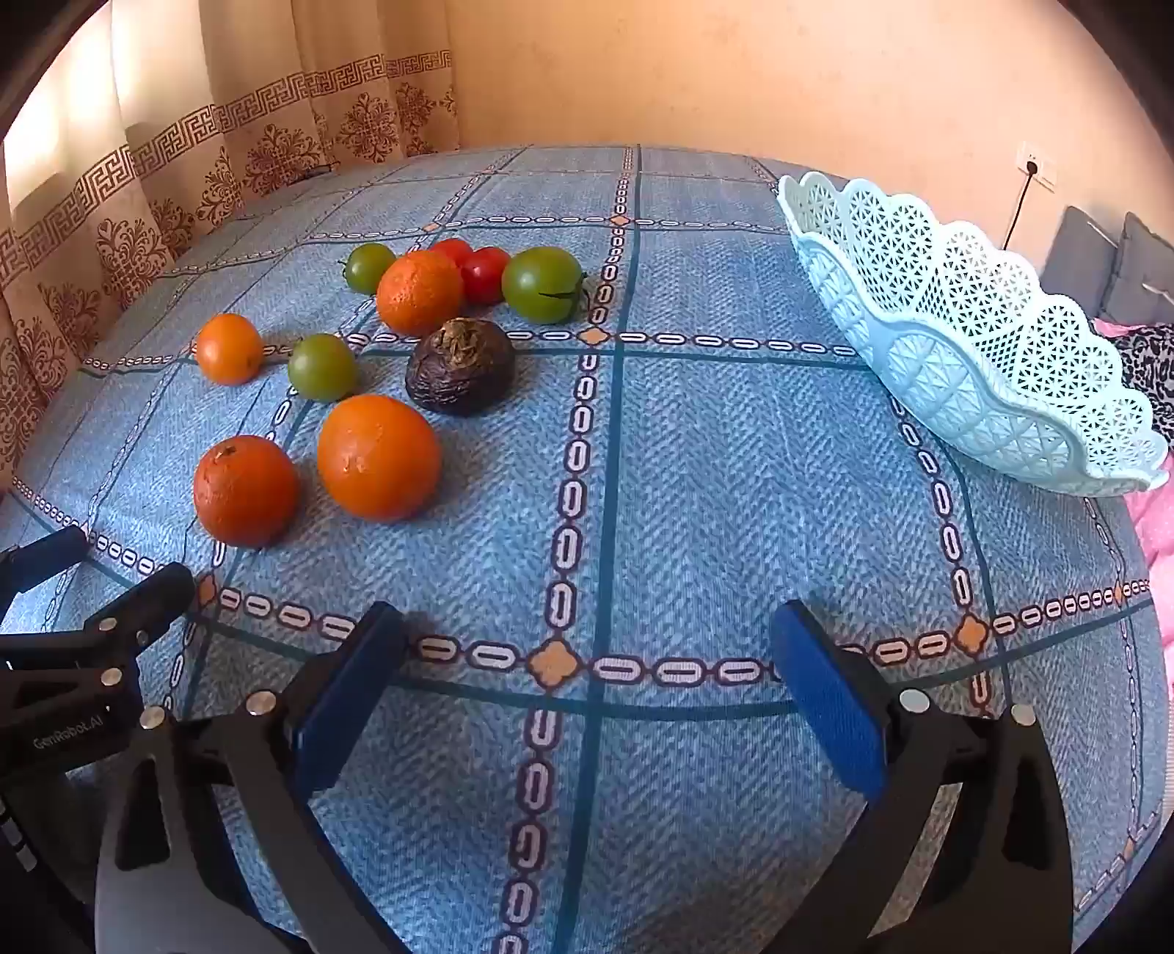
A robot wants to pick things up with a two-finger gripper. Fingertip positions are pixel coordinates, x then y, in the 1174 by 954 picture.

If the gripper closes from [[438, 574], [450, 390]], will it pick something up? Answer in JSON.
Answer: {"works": false, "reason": "slips"}

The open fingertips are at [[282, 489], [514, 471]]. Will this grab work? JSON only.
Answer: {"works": false, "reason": "blocked"}

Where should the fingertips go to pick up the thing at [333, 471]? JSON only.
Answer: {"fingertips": [[332, 544], [428, 415]]}

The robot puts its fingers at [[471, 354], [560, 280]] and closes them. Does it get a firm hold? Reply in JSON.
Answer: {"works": false, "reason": "blocked"}

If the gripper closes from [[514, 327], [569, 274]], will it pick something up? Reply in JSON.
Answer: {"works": true}

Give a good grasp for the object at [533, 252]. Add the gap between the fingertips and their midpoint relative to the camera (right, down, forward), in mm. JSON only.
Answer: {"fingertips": [[489, 295], [605, 290]], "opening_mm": 50, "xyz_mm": [-15, -82, 184]}

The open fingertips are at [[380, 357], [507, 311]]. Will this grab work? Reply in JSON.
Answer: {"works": false, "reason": "misses"}

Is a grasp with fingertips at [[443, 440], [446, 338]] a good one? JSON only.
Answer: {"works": false, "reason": "blocked"}

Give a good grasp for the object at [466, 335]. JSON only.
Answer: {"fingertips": [[380, 368], [557, 395]]}

